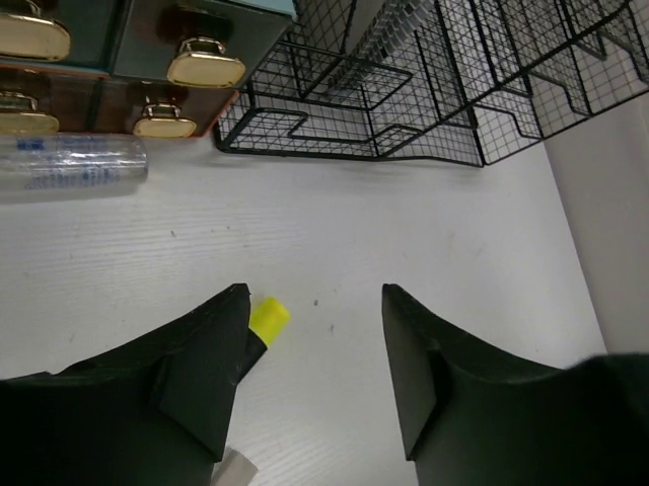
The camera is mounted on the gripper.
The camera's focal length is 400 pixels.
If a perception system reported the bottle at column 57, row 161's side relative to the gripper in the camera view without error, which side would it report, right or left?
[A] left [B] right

[A] left

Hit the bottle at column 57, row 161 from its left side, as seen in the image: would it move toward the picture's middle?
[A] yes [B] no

[A] yes

